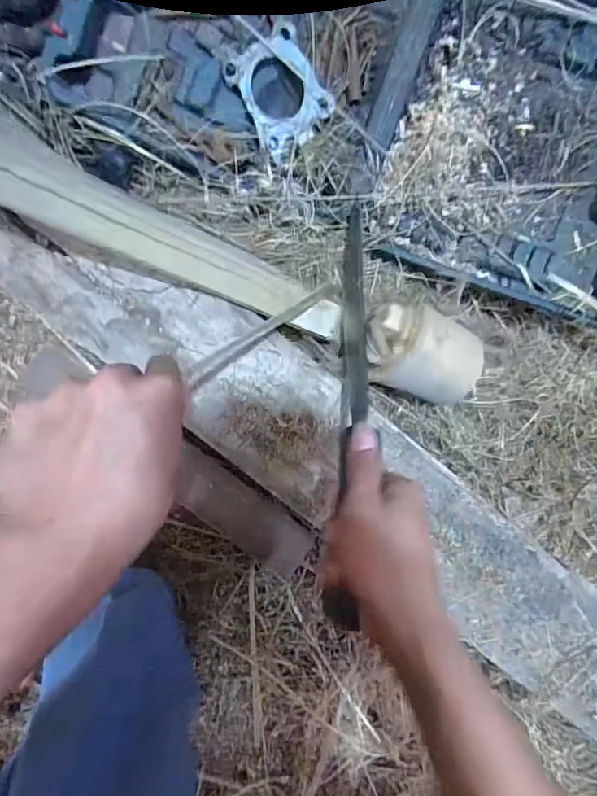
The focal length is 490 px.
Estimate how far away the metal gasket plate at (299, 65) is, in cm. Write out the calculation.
Opposite edges: (256, 34), (312, 136)
Real size ≈ 10.6 cm
Apparent size = √((312 - 256)² + (136 - 34)²) = 116 px
Distance from the camera = focal length · real size / apparent size = 490 · 10.6 / 116 = 44.8 cm
